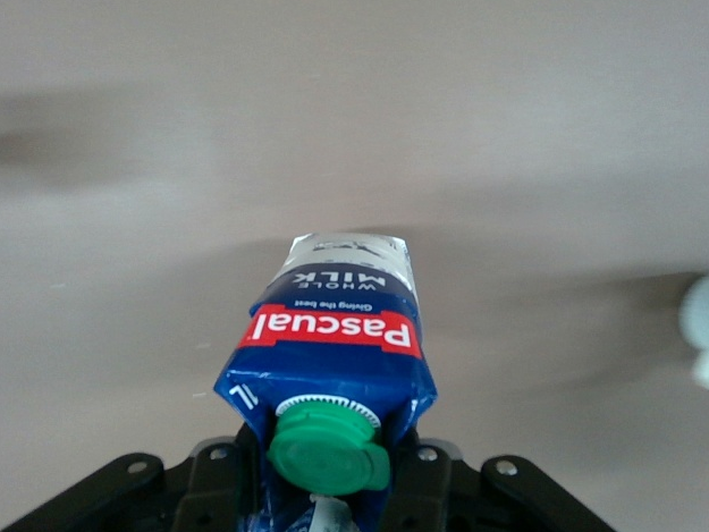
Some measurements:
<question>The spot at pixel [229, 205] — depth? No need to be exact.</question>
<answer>14 in.</answer>
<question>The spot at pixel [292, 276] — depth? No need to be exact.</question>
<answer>7 in.</answer>
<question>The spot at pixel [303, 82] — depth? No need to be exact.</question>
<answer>14 in.</answer>
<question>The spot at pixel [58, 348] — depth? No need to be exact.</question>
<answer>15 in.</answer>
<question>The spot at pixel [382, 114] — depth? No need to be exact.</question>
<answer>14 in.</answer>
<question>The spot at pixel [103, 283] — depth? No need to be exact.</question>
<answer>15 in.</answer>
